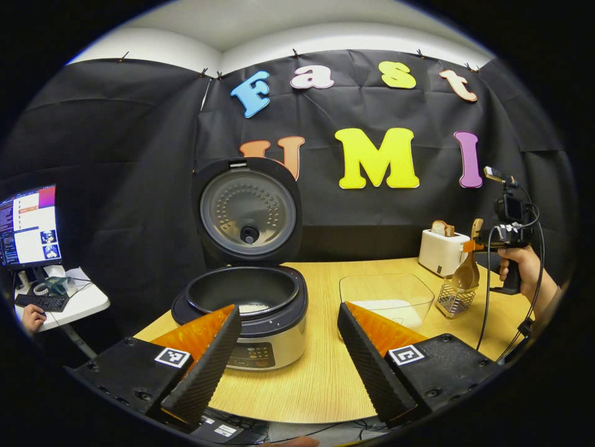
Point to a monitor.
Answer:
[26, 223]

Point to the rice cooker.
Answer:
[243, 313]

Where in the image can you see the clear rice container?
(386, 296)

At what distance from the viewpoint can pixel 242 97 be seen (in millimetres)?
864

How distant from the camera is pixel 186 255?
0.907 m

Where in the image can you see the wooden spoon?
(467, 270)

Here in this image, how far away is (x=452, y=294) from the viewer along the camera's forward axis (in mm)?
321

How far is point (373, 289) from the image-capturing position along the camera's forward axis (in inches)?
16.09

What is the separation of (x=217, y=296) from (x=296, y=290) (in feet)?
0.565

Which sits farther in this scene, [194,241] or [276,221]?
[194,241]

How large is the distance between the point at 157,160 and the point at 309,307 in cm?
95.2

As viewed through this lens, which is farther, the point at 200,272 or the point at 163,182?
the point at 200,272

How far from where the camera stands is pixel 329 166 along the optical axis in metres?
0.786

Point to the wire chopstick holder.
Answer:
(452,302)

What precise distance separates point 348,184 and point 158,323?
836 mm

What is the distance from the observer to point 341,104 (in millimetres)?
713

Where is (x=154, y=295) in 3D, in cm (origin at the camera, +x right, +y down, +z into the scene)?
(-71.9, 41.1, 73.1)

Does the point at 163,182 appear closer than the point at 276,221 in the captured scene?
No

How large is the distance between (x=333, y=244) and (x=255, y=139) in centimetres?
68.5

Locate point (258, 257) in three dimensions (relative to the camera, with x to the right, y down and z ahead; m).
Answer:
(-0.082, 0.083, 0.408)

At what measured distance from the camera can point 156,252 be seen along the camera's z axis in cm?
76.2

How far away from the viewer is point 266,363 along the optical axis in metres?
0.213
